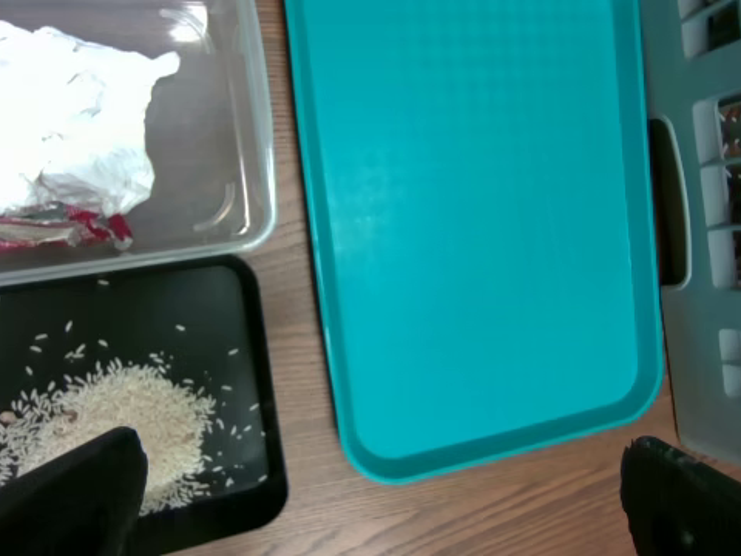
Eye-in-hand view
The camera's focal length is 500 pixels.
tool-frame move to the crumpled tissue at (30, 115) = 202 mm left; 32 mm up; 223 mm forward
